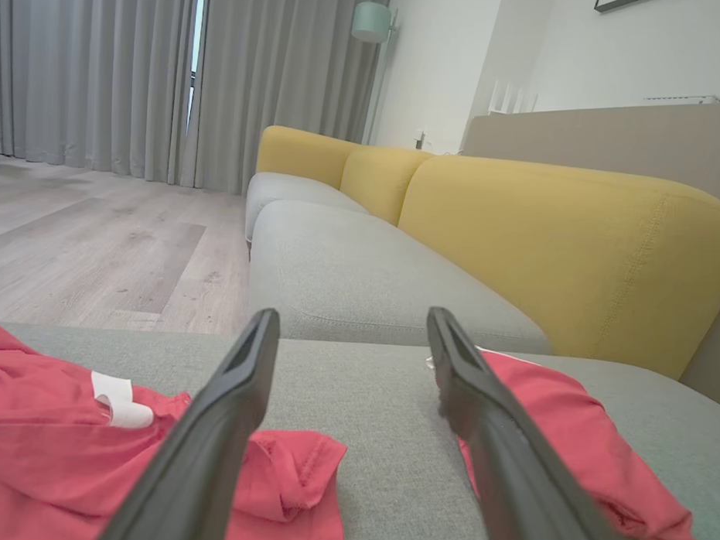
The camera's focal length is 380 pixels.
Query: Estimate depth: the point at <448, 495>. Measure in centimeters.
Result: 24.0 centimeters
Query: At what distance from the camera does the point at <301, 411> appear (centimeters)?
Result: 29.1 centimeters
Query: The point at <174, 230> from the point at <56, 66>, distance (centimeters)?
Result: 205.1 centimeters
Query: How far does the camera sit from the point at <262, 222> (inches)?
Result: 50.4 inches
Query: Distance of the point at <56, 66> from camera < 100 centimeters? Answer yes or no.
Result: no
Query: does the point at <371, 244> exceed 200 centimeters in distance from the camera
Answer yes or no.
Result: no
